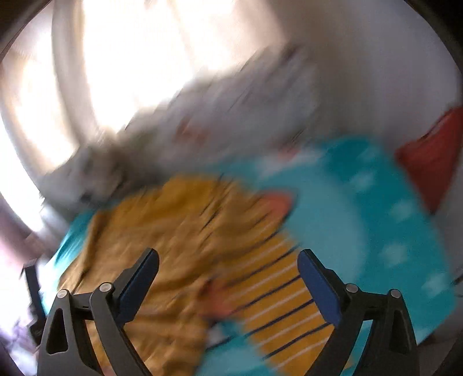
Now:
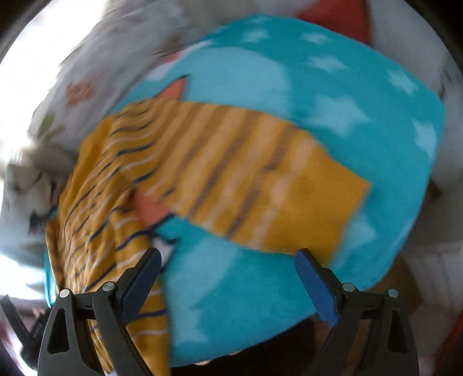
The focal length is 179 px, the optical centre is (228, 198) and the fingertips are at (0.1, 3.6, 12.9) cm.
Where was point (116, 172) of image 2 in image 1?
[206, 252]
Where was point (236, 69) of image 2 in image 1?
[332, 214]
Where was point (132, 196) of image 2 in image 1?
[210, 282]
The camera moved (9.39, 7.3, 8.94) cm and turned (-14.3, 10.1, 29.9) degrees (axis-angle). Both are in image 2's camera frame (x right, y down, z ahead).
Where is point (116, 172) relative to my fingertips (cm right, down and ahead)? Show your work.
Match in image 1: (206, 252)
Lens distortion: too large to triangulate
Depth ≈ 20.8 cm
Right of the camera ≈ -15.4 cm
Down from the camera ≈ -3.5 cm
From the fingertips = (right, down, depth) − fingertips = (-15.4, -3.5, 20.8) − (0.1, 3.6, 12.9) = (-15.5, -7.1, 7.9) cm
Between the fingers? no
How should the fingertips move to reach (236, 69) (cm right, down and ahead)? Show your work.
Match in image 1: (332, 214)
Lens distortion: too large to triangulate
Depth ≈ 20.4 cm
Right of the camera ≈ 1.1 cm
Down from the camera ≈ -18.2 cm
From the fingertips = (right, down, depth) − fingertips = (1.1, -18.2, 20.4) − (0.1, 3.6, 12.9) = (1.0, -21.8, 7.5) cm
Between the fingers? no
